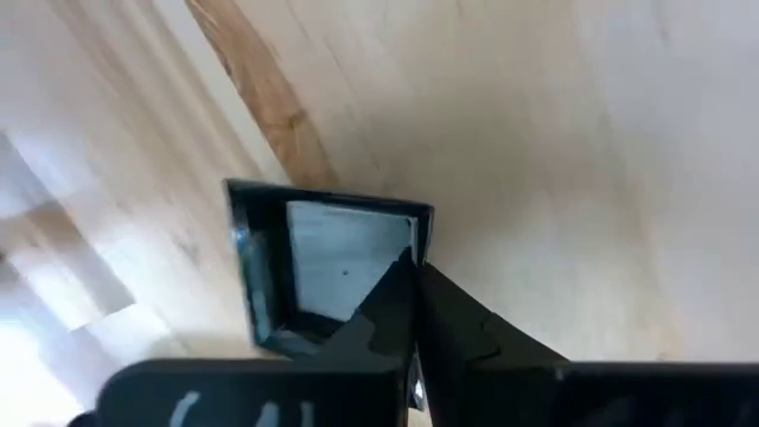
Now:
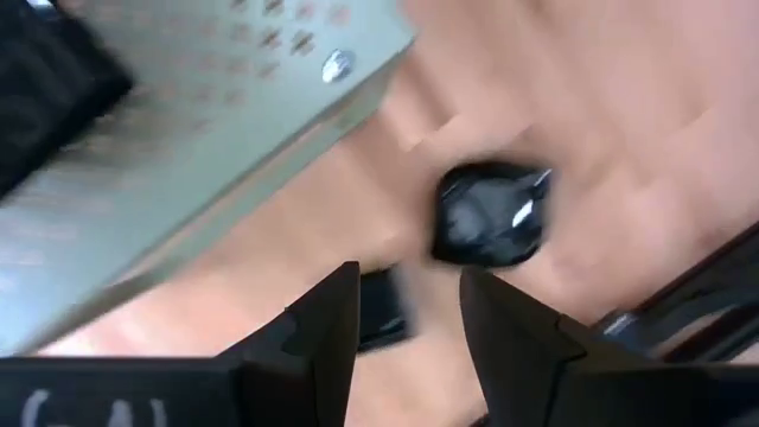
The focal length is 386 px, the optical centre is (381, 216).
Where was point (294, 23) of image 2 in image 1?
out of view
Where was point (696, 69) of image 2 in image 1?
[652, 341]
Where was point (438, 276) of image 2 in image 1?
out of view
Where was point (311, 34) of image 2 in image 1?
out of view
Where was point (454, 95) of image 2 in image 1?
[110, 273]
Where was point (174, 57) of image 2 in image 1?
out of view
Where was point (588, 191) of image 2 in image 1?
out of view
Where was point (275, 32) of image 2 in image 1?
out of view
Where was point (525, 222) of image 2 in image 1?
out of view
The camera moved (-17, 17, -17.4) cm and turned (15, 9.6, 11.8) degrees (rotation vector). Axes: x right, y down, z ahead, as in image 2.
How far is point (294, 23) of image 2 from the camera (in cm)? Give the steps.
In image 1: out of view, so can't triangulate
Depth by eye: about 13.4 cm
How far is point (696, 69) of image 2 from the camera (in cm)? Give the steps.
In image 1: (652, 341)
Lens distortion: small
With the camera's turn undone = (652, 341) rotated by (-15, -9.6, -11.8) degrees = (616, 389)
Shift in y = 389 - 69 = 320 px
Pixels from centre = 389 - 216 = 173 px
Depth = (focal length * move down - pixels from centre * move ahead) / shift = (386 * 17 - 173 * (-17.4)) / 320 = (6562 - (-3010.2)) / 320 = 9572.2 / 320 = 29.9 cm
